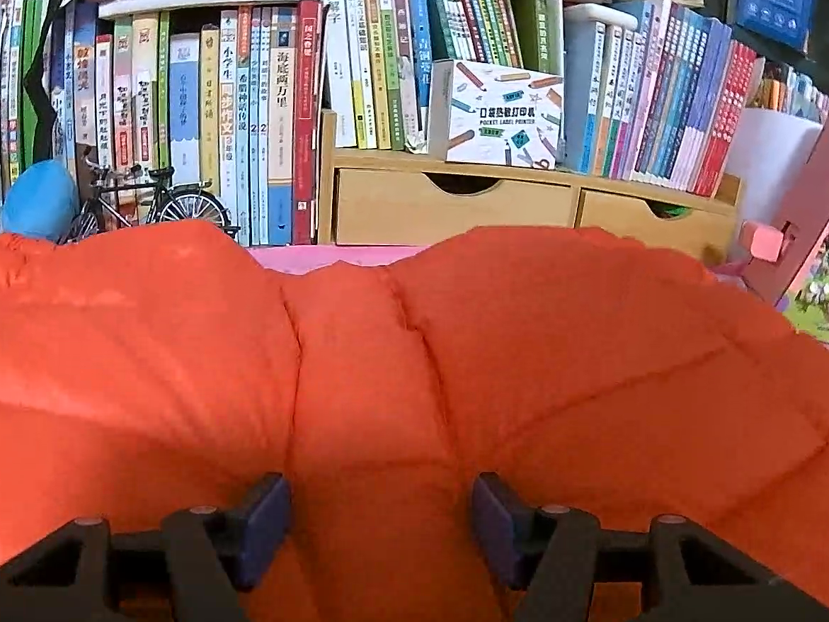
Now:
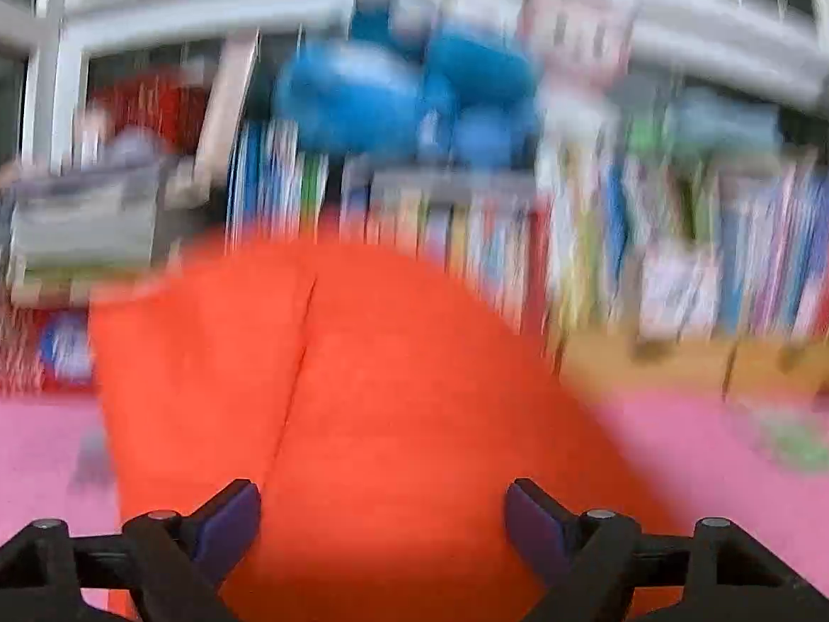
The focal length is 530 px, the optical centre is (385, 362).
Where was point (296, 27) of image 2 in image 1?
out of view
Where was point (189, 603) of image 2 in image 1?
on the gripper
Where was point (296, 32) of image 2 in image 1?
out of view
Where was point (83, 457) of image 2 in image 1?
out of view
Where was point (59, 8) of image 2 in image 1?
out of view
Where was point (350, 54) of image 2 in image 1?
out of view
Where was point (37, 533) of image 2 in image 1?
on the gripper
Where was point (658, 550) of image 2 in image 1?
on the gripper
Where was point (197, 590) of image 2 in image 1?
on the gripper
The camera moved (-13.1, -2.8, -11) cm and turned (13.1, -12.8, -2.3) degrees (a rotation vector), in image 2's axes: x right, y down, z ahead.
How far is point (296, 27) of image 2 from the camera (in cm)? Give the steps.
In image 1: out of view, so can't triangulate
Depth ~ 63.8 cm
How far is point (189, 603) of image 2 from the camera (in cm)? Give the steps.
In image 1: it moves with the camera, so can't triangulate
Depth ~ 6.7 cm
